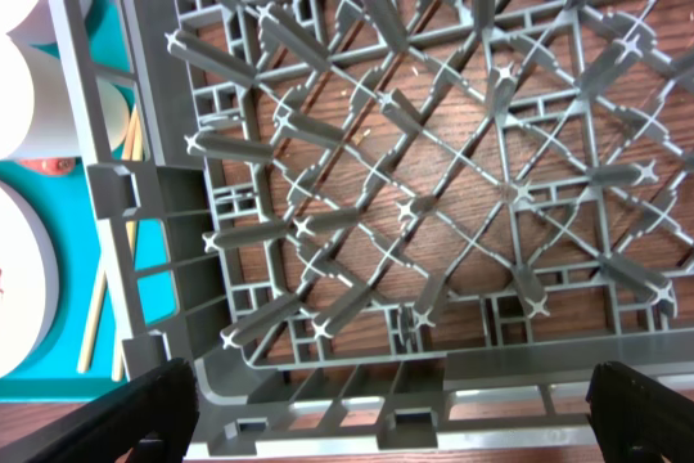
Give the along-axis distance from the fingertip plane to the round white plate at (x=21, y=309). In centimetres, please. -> 21.9 centimetres forward.
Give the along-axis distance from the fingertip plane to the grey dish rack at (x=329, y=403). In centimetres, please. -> 11.1 centimetres forward.
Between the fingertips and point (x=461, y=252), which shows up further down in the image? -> In the image, the fingertips appear further down.
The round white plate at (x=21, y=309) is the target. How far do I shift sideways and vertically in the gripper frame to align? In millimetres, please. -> Move the gripper 320 millimetres to the left and 138 millimetres down.
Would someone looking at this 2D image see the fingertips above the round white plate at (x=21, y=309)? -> No.
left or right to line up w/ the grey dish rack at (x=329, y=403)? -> Confirmed: left.
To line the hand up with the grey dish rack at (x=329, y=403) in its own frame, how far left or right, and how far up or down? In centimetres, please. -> The alignment correction needed for the grey dish rack at (x=329, y=403) in the gripper's frame is 3.9 centimetres to the left and 12.6 centimetres down.
